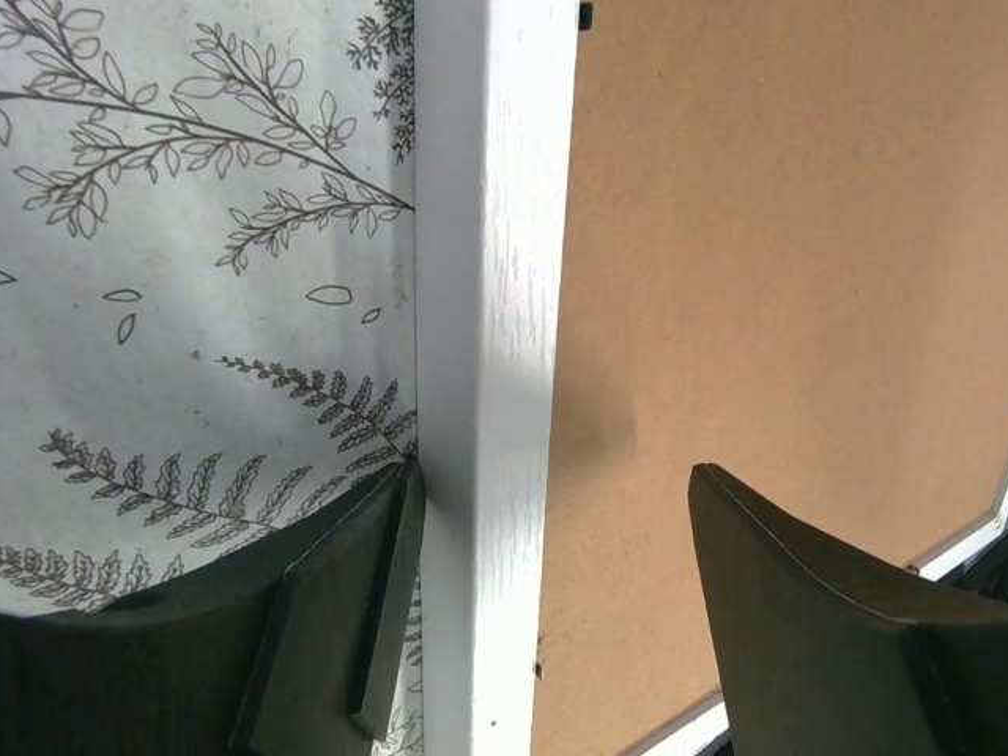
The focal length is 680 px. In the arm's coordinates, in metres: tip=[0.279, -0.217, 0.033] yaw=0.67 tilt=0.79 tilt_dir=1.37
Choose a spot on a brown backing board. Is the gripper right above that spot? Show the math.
Brown backing board: at (843, 153)
Where the gripper would land: (541, 461)
Gap right in the image ~ 0.097 m
Gap up in the image ~ 0.063 m
Image right, in the arm's axes = (cos(yaw), sin(yaw)) = (cos(0.67), sin(0.67)) = (0.784, 0.621)
Image up, in the arm's axes = (-sin(yaw), cos(yaw)) = (-0.621, 0.784)
Move = gap right * image right + gap up * image up = 0.097 * (0.784, 0.621) + 0.063 * (-0.621, 0.784) = (0.037, 0.110) m
Goal = tip + move = (0.279, -0.217) + (0.037, 0.110) = (0.316, -0.107) m
Distance to move = sqrt(0.037**2 + 0.110**2) = 0.116 m
Lined up (within 0.02 m)? 0.116 >= 0.02, so no
